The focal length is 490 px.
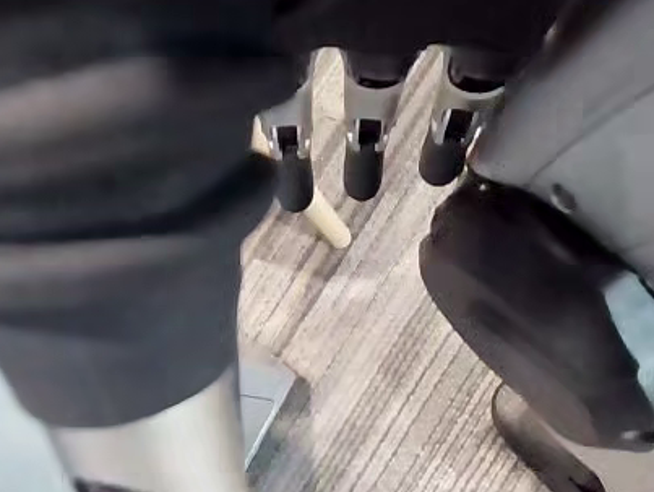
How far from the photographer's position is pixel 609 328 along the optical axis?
131 millimetres

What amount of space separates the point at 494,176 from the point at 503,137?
18 millimetres

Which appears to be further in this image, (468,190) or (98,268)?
(468,190)

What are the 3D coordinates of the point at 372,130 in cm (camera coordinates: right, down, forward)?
(1.5, -3.7, 15.5)

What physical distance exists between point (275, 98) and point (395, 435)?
44.4 centimetres

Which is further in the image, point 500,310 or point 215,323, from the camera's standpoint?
point 500,310

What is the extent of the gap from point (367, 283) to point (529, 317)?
0.360 meters

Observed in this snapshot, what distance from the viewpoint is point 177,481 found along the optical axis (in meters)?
0.073

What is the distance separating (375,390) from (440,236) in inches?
13.10

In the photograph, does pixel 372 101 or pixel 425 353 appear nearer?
pixel 372 101

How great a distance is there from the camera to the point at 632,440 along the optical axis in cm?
16.8

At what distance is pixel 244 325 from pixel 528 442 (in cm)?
31.6

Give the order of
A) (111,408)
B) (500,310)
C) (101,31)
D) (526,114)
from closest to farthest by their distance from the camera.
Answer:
(101,31) < (111,408) < (526,114) < (500,310)

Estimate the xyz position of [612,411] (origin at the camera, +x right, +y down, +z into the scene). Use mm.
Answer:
(90, 52, 147)

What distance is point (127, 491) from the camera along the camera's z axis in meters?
0.072

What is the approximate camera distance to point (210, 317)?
6.6 centimetres

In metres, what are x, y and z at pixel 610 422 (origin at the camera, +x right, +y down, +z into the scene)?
(0.092, 0.058, 0.152)

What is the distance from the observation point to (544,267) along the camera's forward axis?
13.9 centimetres

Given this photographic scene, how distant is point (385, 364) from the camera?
47.3 centimetres

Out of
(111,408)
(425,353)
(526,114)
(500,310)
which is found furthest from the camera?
(425,353)

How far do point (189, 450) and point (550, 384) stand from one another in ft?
0.424

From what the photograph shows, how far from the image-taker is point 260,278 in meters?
0.566

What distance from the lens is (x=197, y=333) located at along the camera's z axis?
2.56 inches
